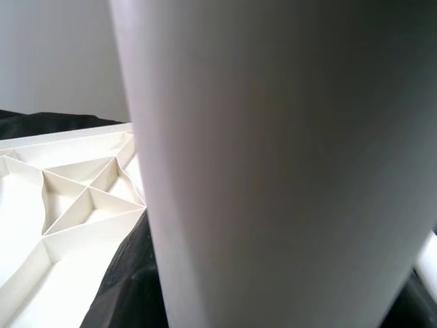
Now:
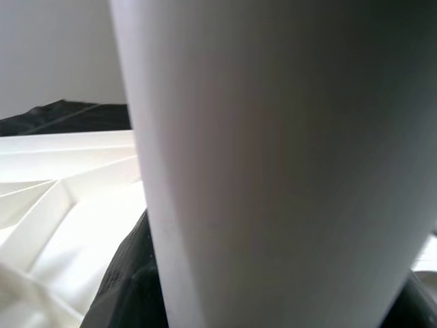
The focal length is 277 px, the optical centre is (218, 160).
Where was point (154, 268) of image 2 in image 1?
on the gripper
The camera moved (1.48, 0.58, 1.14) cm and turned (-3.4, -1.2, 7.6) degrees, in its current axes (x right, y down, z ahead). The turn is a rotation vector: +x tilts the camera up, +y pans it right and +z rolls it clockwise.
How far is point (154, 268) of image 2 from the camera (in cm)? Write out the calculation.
Same point in image 1: it moves with the camera, so can't triangulate
Estimated depth ≈ 6.4 cm
